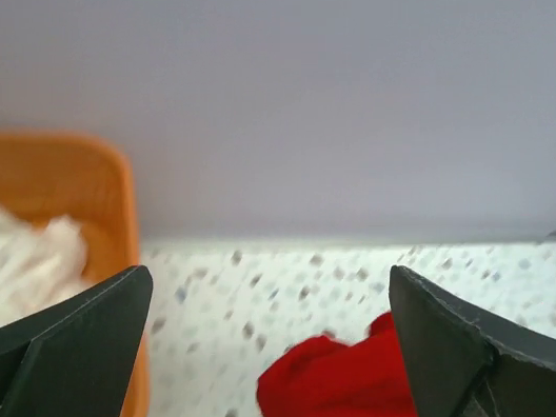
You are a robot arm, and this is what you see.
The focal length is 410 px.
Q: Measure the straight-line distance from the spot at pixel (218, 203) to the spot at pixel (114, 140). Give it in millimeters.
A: 172 mm
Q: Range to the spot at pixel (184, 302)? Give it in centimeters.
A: 56 cm
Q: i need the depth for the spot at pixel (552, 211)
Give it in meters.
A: 0.81 m
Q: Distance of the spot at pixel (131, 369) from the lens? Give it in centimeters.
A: 13 cm
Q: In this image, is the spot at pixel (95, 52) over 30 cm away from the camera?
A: yep
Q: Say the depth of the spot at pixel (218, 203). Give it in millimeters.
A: 608 mm
